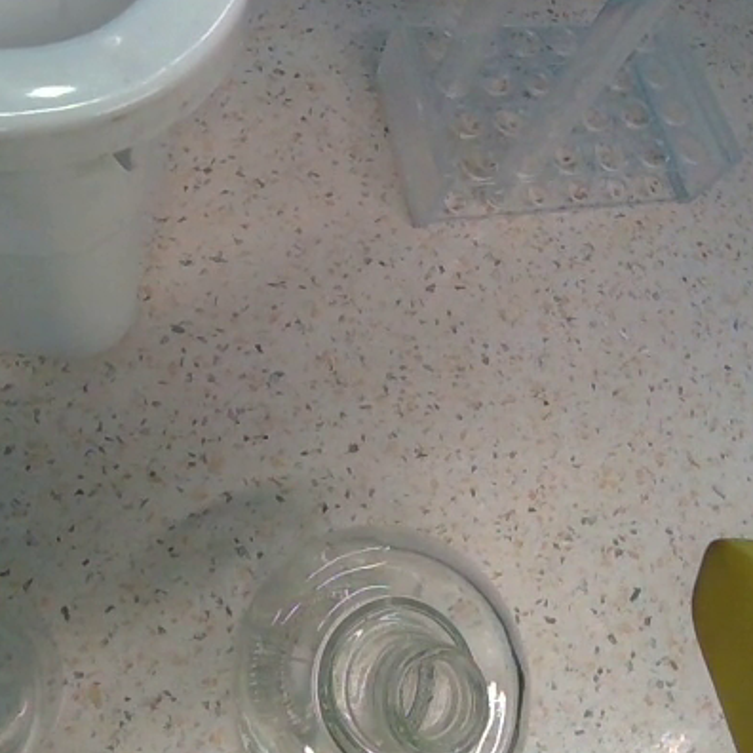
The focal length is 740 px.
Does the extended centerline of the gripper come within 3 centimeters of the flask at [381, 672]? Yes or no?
No

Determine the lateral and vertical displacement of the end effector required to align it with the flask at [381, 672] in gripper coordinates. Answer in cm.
The sideways and vertical offset from the gripper's axis to the flask at [381, 672] is 0.9 centimeters to the right and 7.1 centimeters down.

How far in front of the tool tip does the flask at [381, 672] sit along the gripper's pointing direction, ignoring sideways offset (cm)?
The along-axis distance from the fingertips to the flask at [381, 672] works out to 3.9 centimeters.

